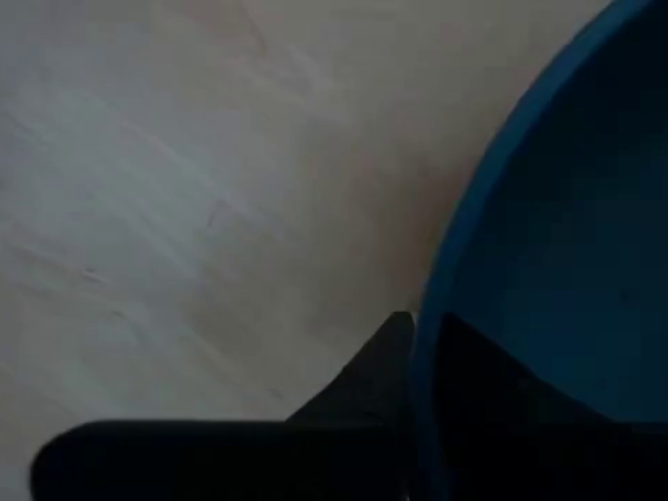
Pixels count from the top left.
From where this photo was taken, how far away is the spot at pixel (131, 49)? Give it in meters. Format: JSON
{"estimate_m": 0.143}
Find the distance between the spot at pixel (208, 146) and the camera. Give it in meters. Format: JSON
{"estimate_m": 0.145}
camera to the spot at pixel (181, 354) distance pls
Give it in meters. Format: JSON
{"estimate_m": 0.156}
How much is the distance from the spot at pixel (131, 49) to the spot at pixel (181, 354)? Give it in meters. Format: JSON
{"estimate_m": 0.097}
Tell me how far it is between the spot at pixel (73, 287) and the spot at pixel (291, 302). Give it in meters. Format: JSON
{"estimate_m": 0.072}
